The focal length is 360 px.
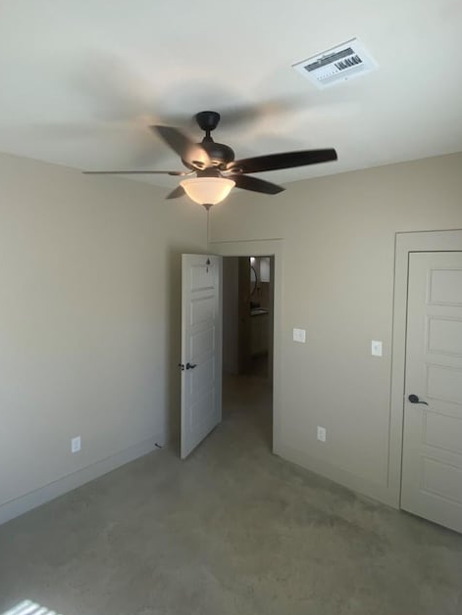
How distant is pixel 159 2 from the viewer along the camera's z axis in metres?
1.02

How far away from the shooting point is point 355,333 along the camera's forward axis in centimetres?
320

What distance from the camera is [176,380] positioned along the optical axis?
13.2 ft

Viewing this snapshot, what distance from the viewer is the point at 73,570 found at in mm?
2357

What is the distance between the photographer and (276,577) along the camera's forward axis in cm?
241

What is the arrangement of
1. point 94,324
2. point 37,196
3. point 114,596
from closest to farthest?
point 114,596
point 37,196
point 94,324

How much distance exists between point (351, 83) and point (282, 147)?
854mm

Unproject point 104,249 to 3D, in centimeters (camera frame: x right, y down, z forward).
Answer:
(-115, -54, 313)

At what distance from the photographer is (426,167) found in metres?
2.72

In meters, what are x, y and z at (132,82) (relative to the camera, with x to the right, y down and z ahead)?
(-0.43, -0.99, 1.46)

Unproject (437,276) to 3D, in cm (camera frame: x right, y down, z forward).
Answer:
(152, -24, 276)

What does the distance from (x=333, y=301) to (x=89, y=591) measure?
2698 millimetres

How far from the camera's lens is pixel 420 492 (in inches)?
118

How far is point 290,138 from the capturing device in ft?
7.26

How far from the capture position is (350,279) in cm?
317

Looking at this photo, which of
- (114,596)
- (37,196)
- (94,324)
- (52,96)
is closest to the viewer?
(52,96)

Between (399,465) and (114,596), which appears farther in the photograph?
(399,465)

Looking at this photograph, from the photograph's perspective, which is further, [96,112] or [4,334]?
[4,334]

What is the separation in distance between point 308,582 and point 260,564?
31cm

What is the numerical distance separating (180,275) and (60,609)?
2.68m

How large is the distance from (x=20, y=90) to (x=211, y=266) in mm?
2576

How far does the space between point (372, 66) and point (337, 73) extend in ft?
0.43

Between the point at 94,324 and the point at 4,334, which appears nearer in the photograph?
the point at 4,334
